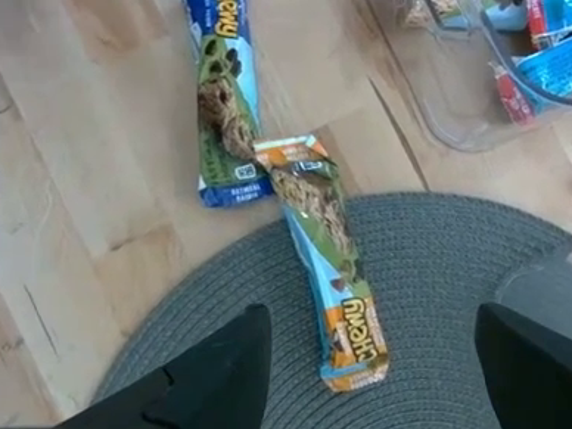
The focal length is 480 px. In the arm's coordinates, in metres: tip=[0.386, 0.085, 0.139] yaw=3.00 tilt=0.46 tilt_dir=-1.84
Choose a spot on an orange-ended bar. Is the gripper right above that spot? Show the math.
Orange-ended bar: at (336, 294)
Where the gripper would land: (346, 311)
Offset right in the image ≈ -0.004 m
Offset up in the image ≈ 0.008 m
Image right, in the arm's axes = (cos(yaw), sin(yaw)) = (cos(3.00), sin(3.00)) = (-0.990, 0.141)
Image up, in the arm's axes = (-sin(yaw), cos(yaw)) = (-0.141, -0.990)
Move = offset right * image right + offset up * image up = -0.004 * (-0.990, 0.141) + 0.008 * (-0.141, -0.990) = (0.003, -0.008) m
Target = tip + move = (0.386, 0.085) + (0.003, -0.008) = (0.389, 0.077) m
Length of the move = sqrt(0.003^2 + (-0.008)^2) = 0.009 m
Lined up (within 0.02 m)? 0.009 < 0.02, so yes
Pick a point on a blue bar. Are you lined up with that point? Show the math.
Blue bar: at (223, 95)
Where the gripper would land: (346, 311)
Offset right in the image ≈ -0.063 m
Offset up in the image ≈ 0.108 m
Image right, in the arm's axes = (cos(yaw), sin(yaw)) = (cos(3.00), sin(3.00)) = (-0.990, 0.141)
Image up, in the arm's axes = (-sin(yaw), cos(yaw)) = (-0.141, -0.990)
Move = offset right * image right + offset up * image up = -0.063 * (-0.990, 0.141) + 0.108 * (-0.141, -0.990) = (0.047, -0.116) m
Target = tip + move = (0.386, 0.085) + (0.047, -0.116) = (0.433, -0.031) m
Length of the move = sqrt(0.047^2 + (-0.116)^2) = 0.125 m
Lined up (within 0.02 m)? 0.125 >= 0.02, so no
